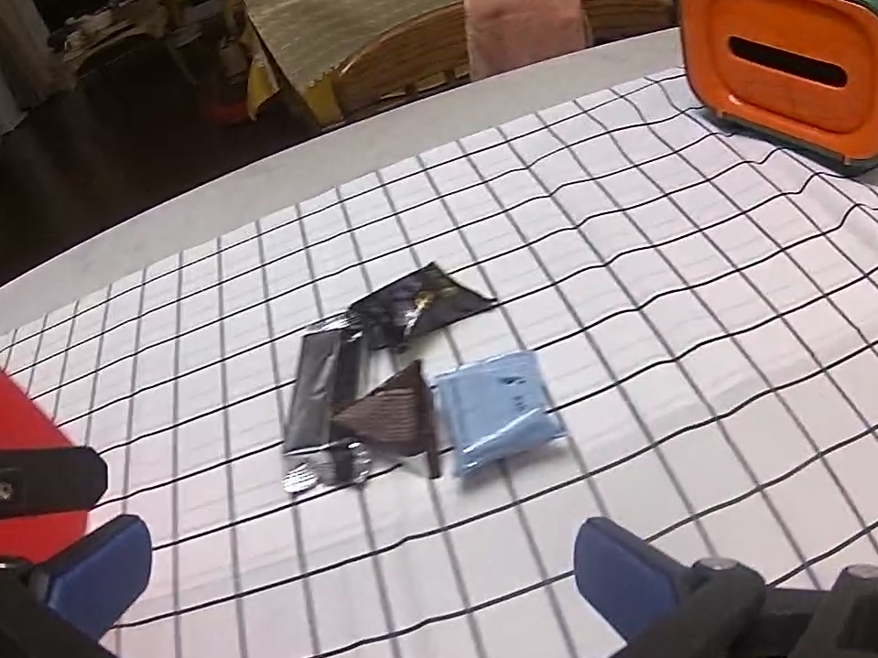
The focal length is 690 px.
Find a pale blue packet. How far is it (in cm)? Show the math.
Position in the image: (494, 404)
Endpoints: (447, 426), (544, 389)
Size in the image = √((544 - 447)² + (426 - 389)²) = 104 px
Physical size ≈ 5.4 cm
Depth = focal length · physical size / size in the image = 690 · 5.4 / 104 = 35.8 cm
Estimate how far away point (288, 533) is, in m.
0.36
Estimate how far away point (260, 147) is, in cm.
235.7
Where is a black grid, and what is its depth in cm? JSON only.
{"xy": [789, 380], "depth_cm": 32.0}
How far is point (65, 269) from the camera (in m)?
0.67
